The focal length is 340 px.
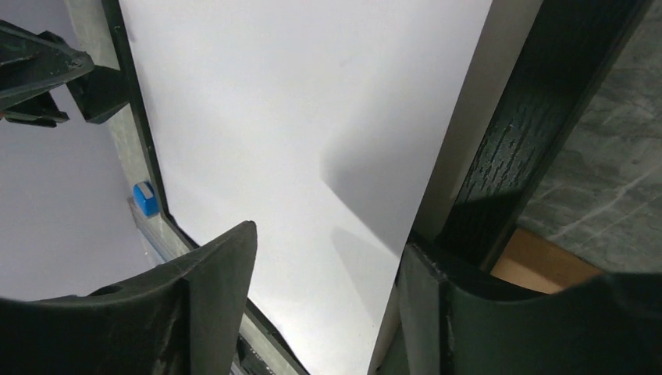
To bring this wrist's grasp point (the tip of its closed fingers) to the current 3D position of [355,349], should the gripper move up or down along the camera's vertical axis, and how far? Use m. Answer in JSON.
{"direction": "down", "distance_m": 0.081}

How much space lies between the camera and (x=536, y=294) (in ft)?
0.22

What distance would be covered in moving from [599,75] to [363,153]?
0.08m

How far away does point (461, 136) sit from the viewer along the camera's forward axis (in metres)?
0.11

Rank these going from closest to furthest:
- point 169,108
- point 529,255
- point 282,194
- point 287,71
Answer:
point 529,255 → point 287,71 → point 282,194 → point 169,108

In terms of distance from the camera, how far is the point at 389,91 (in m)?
0.12

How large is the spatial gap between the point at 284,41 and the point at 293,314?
0.20m

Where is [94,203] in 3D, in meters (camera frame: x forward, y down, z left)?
(0.634, 0.033, 0.458)

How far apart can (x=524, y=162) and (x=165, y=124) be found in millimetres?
303

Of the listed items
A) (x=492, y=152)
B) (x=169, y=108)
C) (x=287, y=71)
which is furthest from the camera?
(x=169, y=108)

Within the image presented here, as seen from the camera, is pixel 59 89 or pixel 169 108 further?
pixel 59 89

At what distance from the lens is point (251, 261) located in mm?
144

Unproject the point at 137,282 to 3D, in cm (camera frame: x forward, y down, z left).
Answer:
(8.2, 2.4, 4.9)

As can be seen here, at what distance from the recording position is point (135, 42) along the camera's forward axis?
284 mm

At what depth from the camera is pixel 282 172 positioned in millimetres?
194

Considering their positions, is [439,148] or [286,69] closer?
[439,148]

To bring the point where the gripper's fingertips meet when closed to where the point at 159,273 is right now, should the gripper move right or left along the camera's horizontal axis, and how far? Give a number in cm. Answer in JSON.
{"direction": "left", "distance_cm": 4.1}

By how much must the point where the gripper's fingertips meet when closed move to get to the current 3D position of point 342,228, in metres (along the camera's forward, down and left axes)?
(0.020, 0.003, -0.008)

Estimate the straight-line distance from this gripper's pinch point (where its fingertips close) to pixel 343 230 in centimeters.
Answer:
2.3

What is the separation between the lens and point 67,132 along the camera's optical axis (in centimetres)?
54.0

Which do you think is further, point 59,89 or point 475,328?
point 59,89

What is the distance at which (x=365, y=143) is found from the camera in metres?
0.14

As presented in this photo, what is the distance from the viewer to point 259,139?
0.650ft

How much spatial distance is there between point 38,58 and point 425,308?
0.33 meters

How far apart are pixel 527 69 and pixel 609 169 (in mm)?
44

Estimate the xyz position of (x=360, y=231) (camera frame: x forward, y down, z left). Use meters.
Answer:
(0.160, 0.021, -0.011)

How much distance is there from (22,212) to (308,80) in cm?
65.2
